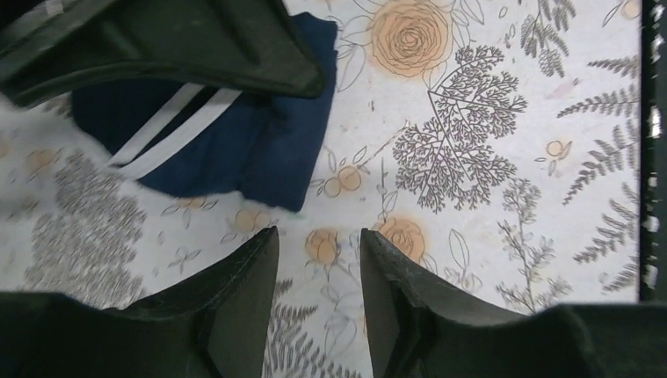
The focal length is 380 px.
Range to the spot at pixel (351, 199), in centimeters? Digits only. 19.9
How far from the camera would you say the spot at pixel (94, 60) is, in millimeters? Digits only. 120
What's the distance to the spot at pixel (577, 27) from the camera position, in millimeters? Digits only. 186
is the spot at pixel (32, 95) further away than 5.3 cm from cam yes
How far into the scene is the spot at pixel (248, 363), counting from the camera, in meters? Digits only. 0.095
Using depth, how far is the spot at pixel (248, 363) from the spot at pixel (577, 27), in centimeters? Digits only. 20.7
